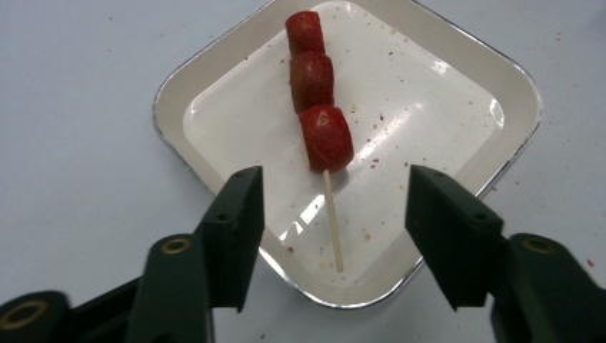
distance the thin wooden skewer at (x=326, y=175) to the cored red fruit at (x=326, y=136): 0.7 inches
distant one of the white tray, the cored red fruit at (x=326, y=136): The white tray
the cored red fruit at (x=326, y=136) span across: 0.8 inches
